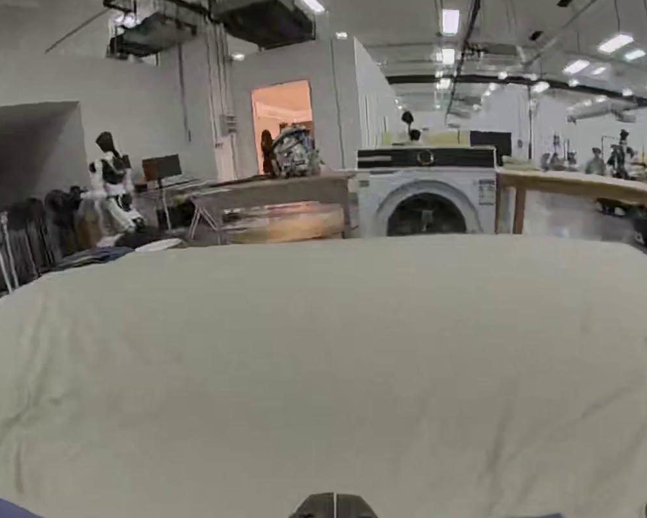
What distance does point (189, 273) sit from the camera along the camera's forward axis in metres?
0.914

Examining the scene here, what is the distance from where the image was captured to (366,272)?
773 mm

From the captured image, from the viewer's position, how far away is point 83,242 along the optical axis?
175.85 inches

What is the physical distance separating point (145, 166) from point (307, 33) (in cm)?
356.9

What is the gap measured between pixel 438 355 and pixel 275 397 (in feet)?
0.670

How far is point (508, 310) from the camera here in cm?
52.3

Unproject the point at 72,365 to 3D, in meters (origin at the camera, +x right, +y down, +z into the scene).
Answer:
(-0.405, 0.149, 0.482)

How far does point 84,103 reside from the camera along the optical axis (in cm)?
446.0

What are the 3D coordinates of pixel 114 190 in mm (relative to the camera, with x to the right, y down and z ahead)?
(-2352, -875, 3773)

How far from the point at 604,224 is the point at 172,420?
6.224 meters

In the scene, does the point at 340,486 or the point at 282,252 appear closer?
the point at 340,486

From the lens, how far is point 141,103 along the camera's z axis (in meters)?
5.523

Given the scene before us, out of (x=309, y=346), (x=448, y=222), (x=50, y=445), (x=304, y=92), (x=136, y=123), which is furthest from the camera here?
(x=304, y=92)

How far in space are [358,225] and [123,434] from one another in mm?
1439

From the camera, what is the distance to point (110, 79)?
487.2cm

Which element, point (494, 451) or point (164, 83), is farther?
point (164, 83)

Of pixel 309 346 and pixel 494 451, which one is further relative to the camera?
pixel 309 346

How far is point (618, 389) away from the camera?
302 mm

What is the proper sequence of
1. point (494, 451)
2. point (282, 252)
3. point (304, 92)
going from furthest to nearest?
point (304, 92)
point (282, 252)
point (494, 451)

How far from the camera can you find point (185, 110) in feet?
20.343

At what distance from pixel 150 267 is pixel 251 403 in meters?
0.814

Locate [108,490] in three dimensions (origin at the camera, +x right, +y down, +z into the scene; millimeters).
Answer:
(-202, 199, 251)

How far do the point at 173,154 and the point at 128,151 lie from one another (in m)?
0.805
